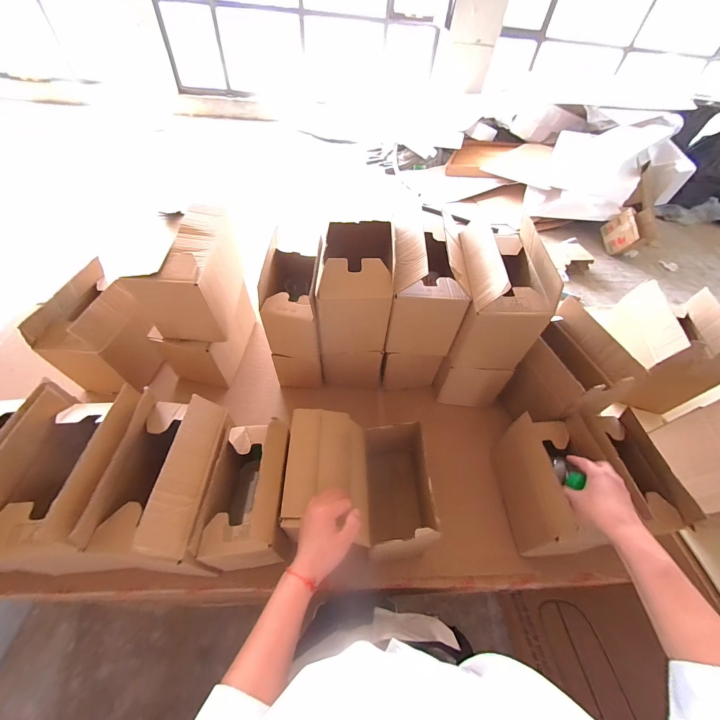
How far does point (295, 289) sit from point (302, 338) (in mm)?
176

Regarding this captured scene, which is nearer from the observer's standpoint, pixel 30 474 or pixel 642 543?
pixel 642 543

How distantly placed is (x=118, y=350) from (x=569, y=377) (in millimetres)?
886

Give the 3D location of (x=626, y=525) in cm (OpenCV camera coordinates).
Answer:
(32.9, 20.5, 38.0)

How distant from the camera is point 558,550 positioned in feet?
1.48

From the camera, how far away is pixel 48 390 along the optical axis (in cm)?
49.4

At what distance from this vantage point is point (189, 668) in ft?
3.30

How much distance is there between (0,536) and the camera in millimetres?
405

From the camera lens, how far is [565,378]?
564mm

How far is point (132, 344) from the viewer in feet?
2.18

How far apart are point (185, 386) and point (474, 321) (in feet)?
2.35

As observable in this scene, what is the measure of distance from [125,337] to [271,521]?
50.4 cm

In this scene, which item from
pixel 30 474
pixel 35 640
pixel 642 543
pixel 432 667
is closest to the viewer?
pixel 432 667

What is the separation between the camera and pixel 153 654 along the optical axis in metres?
1.02

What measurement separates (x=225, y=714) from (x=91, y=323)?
63.9 cm

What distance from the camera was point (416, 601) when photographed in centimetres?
118.0

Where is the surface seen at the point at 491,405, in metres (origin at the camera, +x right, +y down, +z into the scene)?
(0.320, 0.110, 0.749)

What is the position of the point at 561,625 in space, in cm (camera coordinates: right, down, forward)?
(58.0, 76.2, 88.2)

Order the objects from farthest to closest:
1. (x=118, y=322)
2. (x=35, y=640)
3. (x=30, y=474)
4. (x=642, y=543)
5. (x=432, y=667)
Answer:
(x=35, y=640)
(x=118, y=322)
(x=30, y=474)
(x=642, y=543)
(x=432, y=667)

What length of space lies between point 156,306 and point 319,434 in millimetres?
486

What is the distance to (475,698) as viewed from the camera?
11.76 inches

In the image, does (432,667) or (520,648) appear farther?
(520,648)

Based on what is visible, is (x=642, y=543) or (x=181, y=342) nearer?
(x=642, y=543)
